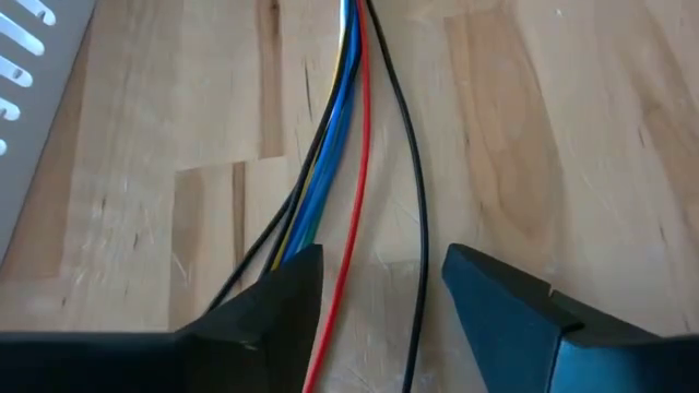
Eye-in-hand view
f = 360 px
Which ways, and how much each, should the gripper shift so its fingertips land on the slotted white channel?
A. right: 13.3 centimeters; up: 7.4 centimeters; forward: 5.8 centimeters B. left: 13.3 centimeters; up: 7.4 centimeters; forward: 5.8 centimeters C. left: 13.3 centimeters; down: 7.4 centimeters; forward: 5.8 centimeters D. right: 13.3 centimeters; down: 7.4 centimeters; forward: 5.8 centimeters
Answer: B.
